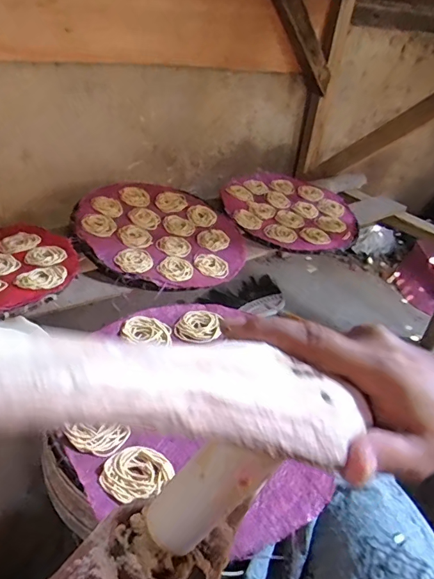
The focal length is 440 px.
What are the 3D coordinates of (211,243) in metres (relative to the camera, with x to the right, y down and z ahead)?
(-0.012, -0.099, 0.936)

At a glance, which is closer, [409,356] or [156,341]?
[409,356]

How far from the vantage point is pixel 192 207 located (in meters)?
1.022

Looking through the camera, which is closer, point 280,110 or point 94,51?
point 94,51

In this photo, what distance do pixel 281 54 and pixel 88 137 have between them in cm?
56.8

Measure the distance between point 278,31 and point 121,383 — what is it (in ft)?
4.053

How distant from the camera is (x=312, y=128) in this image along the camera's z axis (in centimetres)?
142.2

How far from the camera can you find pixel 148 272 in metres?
0.824

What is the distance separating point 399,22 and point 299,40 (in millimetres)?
376

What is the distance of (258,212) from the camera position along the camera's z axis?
1079mm

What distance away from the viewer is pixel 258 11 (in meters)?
1.049

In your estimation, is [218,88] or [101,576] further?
[218,88]

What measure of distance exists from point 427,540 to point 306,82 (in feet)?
3.946

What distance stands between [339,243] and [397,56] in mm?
804

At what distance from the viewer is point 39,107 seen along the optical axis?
38.57 inches

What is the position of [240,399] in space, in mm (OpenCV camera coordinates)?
(8, 37, 148)

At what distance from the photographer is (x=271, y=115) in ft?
4.336

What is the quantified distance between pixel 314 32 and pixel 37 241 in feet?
2.958

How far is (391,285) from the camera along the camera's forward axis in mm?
1591

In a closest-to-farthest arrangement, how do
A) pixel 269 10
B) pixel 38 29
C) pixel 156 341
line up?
pixel 156 341, pixel 38 29, pixel 269 10

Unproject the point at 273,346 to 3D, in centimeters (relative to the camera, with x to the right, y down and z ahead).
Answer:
(2.7, 2.7, 20.8)

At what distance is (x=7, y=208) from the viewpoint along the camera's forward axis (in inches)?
41.48

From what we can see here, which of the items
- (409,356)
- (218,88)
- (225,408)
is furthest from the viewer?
(218,88)
